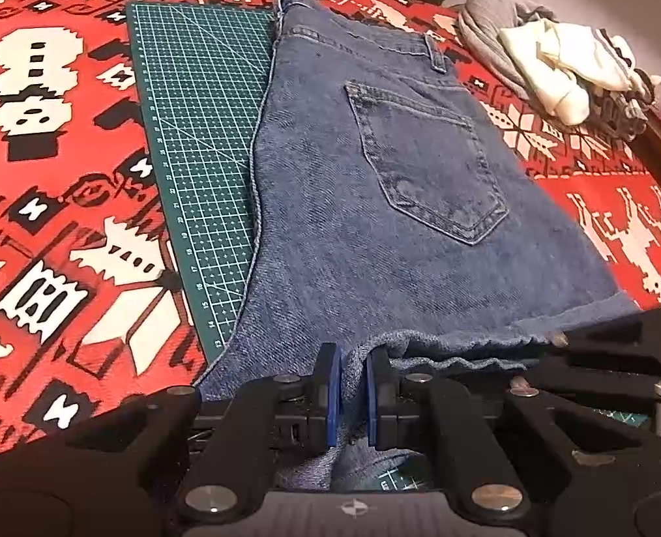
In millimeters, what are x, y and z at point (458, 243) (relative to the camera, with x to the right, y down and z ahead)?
(79, -15, 293)

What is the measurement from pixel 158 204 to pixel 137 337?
0.078 meters

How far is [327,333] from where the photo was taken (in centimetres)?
22.0

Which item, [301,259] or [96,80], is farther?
[96,80]

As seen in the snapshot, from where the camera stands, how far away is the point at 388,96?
1.108ft

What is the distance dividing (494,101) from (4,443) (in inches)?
19.87

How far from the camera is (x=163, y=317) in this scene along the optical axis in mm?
212

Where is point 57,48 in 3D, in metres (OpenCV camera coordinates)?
(-0.198, -0.153, 0.281)

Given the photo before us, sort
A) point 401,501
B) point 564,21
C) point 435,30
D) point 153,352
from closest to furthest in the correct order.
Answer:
1. point 401,501
2. point 153,352
3. point 435,30
4. point 564,21

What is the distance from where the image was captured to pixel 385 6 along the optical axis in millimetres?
522

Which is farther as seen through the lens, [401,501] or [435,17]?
[435,17]

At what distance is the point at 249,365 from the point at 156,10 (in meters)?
0.315

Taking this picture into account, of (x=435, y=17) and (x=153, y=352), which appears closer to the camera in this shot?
(x=153, y=352)

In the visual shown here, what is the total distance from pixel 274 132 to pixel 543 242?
20.4cm

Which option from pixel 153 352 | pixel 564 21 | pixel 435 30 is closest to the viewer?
pixel 153 352

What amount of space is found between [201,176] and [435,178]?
0.502ft

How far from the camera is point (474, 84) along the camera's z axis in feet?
1.570

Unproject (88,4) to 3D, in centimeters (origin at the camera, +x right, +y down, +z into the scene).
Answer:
(-20.4, -21.5, 32.3)

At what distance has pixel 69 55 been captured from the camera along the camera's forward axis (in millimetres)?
281

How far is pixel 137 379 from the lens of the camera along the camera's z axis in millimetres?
192

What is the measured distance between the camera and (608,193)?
0.459 metres

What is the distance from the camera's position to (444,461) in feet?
0.244

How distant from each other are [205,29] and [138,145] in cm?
15.3
